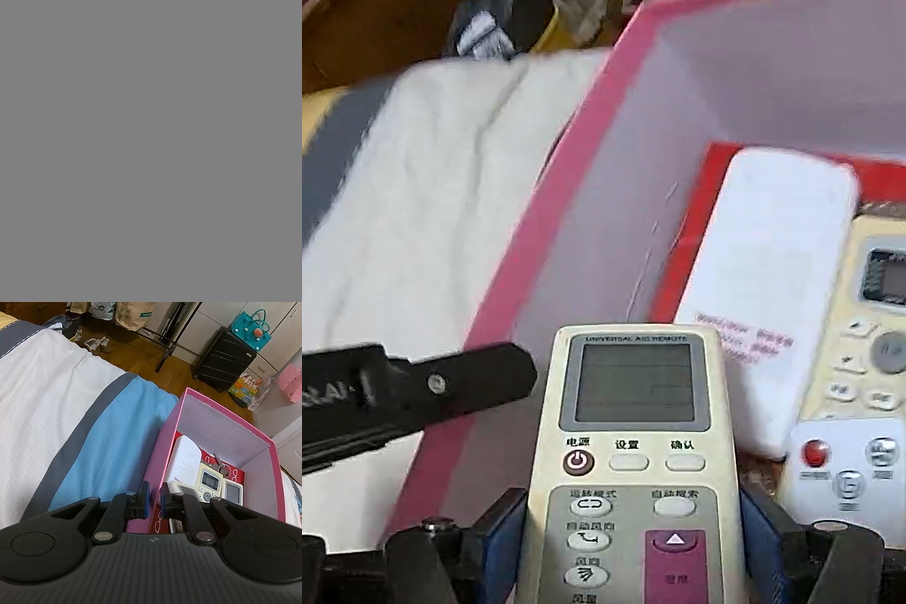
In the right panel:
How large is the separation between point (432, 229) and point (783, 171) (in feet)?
0.879

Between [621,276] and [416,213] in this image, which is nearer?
[621,276]

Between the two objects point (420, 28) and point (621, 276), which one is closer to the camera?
point (621, 276)

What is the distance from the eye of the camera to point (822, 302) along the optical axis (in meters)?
0.222

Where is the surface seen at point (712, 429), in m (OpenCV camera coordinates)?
(0.023, 0.027, 0.132)

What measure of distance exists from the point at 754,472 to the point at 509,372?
9.3 centimetres

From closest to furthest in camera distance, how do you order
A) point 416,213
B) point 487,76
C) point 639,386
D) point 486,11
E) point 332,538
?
point 639,386
point 332,538
point 416,213
point 487,76
point 486,11

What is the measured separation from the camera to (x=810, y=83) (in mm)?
246

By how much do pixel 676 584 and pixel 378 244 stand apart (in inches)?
16.62

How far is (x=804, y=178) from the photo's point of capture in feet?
0.801

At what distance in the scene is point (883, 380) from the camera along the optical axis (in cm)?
19.9

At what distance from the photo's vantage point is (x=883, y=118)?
0.793 ft

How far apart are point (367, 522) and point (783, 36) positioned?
1.079ft

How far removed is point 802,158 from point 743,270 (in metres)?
0.057

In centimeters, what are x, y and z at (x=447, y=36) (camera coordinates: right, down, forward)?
(-26.5, -45.1, 97.2)

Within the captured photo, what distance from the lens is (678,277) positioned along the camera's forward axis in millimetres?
256

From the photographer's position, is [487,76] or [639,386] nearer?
[639,386]

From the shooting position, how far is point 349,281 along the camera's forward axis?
47.0 cm

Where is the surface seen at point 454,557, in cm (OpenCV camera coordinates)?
(-2.5, 4.2, 9.6)

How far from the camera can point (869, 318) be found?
0.696 feet

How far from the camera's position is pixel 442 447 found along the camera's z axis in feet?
0.600

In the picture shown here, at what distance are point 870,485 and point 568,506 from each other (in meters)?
0.107

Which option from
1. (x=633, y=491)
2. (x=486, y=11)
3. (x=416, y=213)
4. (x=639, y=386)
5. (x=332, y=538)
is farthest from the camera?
(x=486, y=11)
